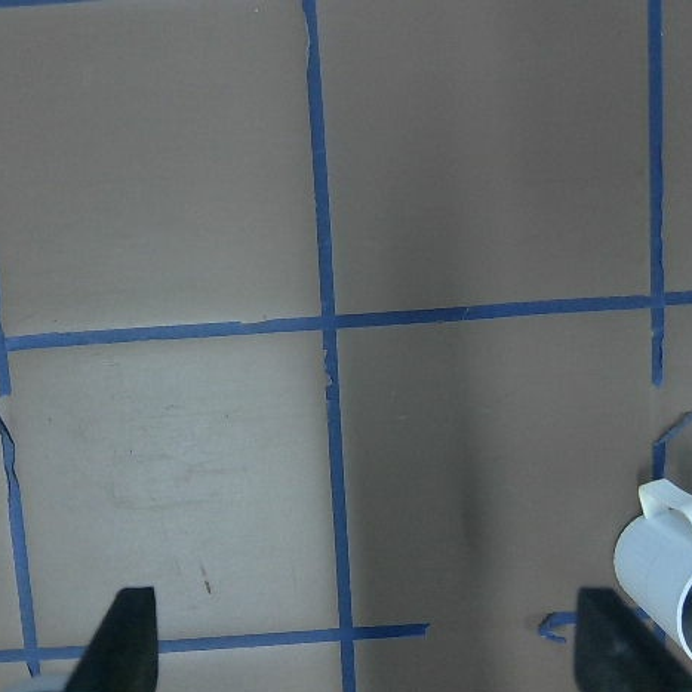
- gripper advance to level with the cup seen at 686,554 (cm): 27.4
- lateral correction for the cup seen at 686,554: right
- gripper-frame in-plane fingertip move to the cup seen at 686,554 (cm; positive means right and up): [23.0, -10.1]
